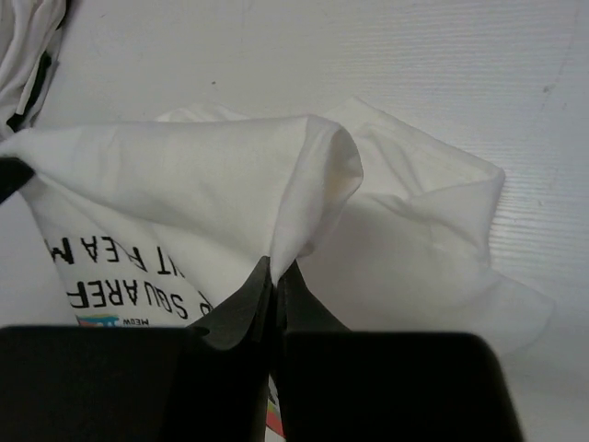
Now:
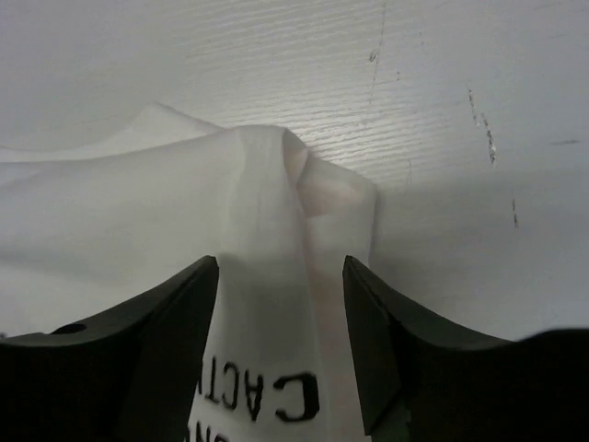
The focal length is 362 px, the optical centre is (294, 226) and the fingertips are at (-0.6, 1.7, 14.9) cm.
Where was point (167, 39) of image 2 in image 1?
[390, 53]
